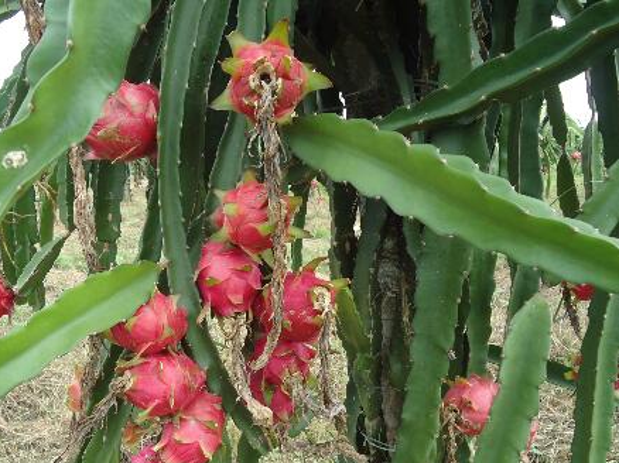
The ripe red dragon fruit located at column 277, row 62 has a width of 0.10 metres.
The ripe red dragon fruit located at column 277, row 62 sits 1.16 metres from the camera.
